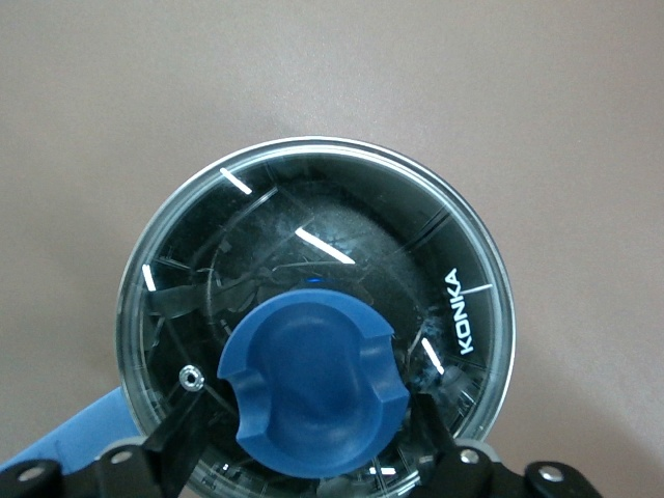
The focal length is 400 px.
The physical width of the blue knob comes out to 2.1 in.
